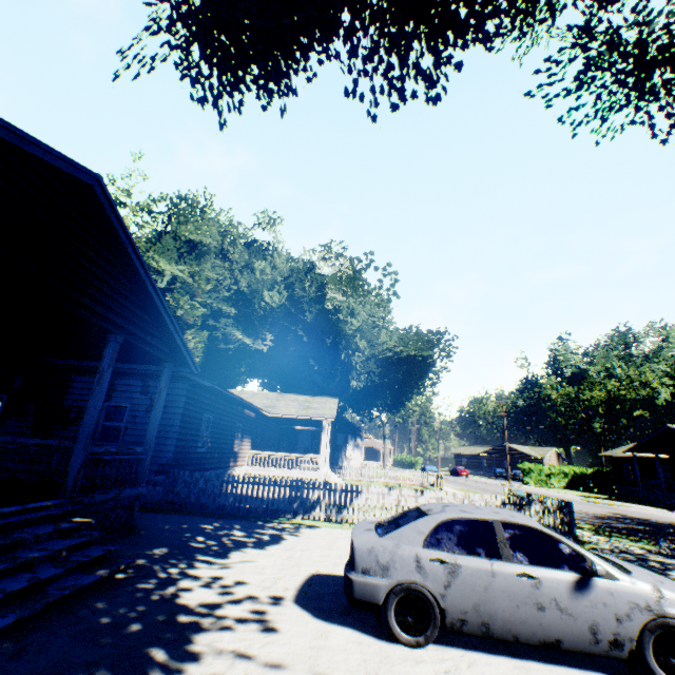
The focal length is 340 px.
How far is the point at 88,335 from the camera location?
26.1 ft

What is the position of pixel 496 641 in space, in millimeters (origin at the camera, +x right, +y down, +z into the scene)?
(2192, 4201, 4660)

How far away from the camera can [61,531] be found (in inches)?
245

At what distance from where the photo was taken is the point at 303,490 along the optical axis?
478 inches

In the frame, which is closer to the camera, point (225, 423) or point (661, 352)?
point (225, 423)

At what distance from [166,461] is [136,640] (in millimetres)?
9320

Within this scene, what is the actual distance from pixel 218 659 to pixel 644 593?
518 centimetres

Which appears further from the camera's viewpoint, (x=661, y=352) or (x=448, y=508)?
(x=661, y=352)

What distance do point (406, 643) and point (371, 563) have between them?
96 cm

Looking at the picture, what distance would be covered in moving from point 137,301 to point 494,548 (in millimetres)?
8845

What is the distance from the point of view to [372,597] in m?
4.61

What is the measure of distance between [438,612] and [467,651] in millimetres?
600

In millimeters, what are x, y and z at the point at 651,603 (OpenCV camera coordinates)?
(3820, 3243, 4109)

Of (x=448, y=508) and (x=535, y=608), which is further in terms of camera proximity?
(x=448, y=508)

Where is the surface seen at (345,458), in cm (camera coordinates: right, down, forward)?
(92, 1403, 3922)

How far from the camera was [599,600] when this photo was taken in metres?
4.18

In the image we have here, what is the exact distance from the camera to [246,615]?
191 inches

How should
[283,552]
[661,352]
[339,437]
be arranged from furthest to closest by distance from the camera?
[661,352] → [339,437] → [283,552]

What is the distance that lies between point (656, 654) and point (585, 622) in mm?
778

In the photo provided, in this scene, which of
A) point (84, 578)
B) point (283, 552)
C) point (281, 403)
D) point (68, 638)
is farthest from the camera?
point (281, 403)

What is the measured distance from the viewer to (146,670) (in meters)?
3.55

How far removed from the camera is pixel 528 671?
159 inches

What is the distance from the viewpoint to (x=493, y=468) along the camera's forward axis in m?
74.0
